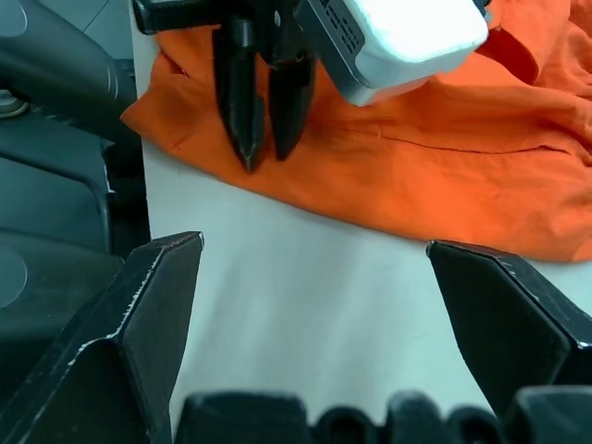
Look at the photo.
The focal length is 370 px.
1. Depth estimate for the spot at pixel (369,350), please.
193 mm
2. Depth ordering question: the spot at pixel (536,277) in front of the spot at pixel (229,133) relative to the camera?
yes
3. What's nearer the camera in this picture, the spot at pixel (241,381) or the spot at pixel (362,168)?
the spot at pixel (241,381)
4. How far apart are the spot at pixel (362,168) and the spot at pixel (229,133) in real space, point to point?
75 mm
